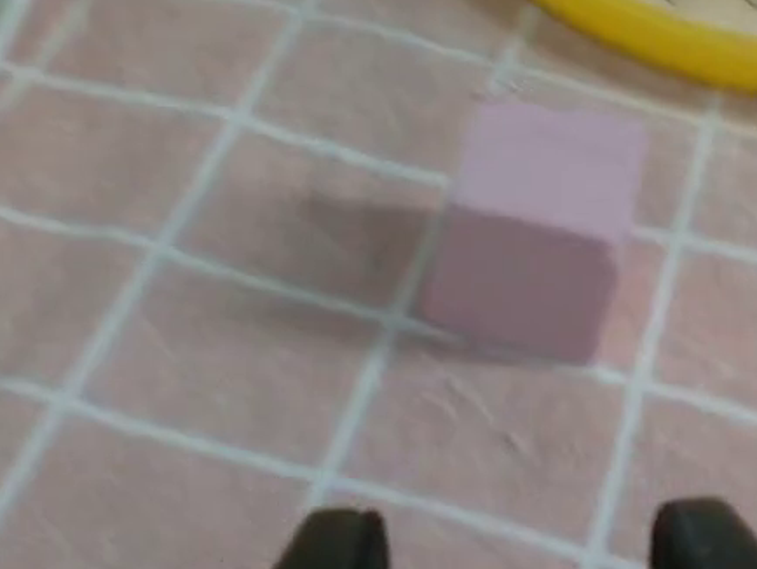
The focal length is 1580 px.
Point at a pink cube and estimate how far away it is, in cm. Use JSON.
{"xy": [524, 278], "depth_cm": 28.6}
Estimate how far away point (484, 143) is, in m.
0.289
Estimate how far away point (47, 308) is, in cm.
29.5
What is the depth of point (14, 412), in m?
0.277
